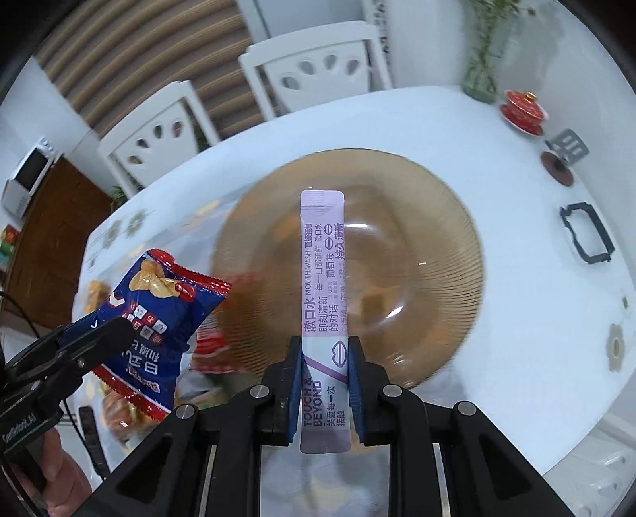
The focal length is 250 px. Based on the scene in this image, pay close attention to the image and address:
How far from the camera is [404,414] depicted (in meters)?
0.064

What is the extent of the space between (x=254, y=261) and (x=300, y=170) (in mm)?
123

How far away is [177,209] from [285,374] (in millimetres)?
454

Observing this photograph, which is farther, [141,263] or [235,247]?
[235,247]

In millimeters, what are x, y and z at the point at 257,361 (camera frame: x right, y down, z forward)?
(-57, 73, 212)

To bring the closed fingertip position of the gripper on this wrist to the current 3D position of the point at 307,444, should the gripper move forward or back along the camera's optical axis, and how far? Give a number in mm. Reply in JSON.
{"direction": "back", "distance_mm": 32}

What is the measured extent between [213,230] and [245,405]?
33.4 centimetres

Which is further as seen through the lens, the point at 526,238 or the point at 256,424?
the point at 526,238

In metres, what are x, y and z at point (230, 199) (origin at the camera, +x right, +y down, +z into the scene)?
(-0.150, -0.137, 0.377)

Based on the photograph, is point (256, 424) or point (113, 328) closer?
point (256, 424)

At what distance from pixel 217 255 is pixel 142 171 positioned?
62.4cm

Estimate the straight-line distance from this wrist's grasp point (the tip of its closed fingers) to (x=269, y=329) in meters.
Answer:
0.138

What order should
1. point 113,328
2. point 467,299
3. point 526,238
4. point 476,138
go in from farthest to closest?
point 476,138 > point 526,238 > point 467,299 > point 113,328

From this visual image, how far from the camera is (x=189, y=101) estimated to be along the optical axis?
0.457 metres

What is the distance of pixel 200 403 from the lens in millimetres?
238

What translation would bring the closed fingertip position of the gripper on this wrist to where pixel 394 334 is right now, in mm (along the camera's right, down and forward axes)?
(75, 17, 107)

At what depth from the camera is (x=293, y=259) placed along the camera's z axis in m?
0.300

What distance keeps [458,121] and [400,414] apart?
532 millimetres

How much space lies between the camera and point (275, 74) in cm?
44.4

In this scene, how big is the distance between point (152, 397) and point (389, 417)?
0.135 m

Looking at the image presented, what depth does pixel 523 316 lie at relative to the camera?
224 mm

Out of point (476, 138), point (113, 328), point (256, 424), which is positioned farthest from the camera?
point (476, 138)

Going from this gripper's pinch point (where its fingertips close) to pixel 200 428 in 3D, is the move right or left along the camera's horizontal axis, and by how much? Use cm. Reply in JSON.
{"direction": "left", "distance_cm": 3.8}

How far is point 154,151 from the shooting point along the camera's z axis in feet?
1.745

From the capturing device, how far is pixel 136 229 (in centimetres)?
43.2

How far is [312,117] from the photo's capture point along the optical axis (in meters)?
0.428

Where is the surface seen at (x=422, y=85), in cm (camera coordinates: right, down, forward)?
(27.6, -52.6, 46.0)
